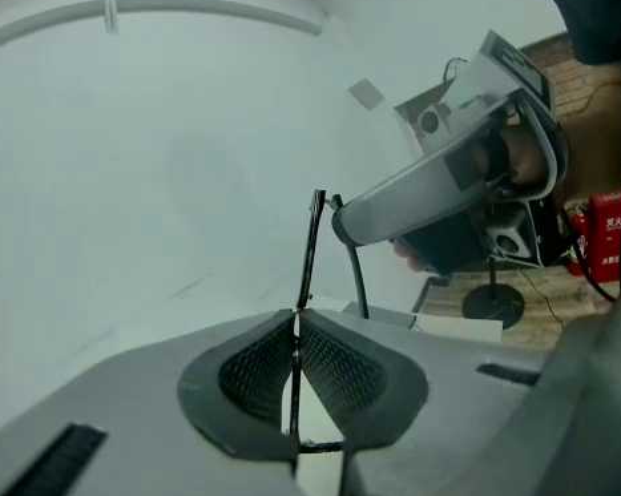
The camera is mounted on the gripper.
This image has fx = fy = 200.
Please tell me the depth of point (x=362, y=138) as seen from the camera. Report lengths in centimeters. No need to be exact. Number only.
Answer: 110
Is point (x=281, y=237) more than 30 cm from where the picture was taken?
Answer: yes
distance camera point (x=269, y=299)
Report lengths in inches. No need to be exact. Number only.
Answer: 27
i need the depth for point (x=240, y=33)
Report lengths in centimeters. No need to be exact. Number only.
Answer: 57
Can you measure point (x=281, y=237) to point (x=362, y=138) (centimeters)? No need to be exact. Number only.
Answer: 85
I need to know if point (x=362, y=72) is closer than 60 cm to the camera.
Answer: no
